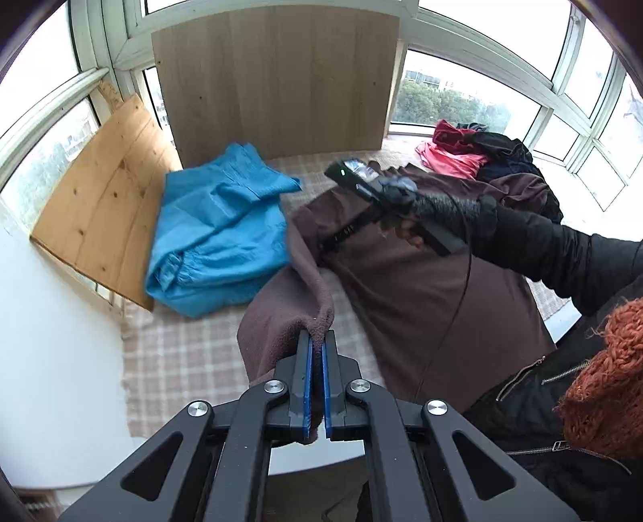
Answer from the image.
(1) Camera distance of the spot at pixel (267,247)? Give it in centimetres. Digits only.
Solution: 38.2
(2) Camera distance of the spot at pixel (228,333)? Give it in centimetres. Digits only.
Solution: 36.5
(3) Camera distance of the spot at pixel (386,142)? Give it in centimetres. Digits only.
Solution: 66.1
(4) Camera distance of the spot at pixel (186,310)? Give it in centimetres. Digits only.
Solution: 35.9
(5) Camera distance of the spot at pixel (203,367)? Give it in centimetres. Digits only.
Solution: 33.4
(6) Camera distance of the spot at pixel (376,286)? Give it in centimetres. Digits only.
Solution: 41.9
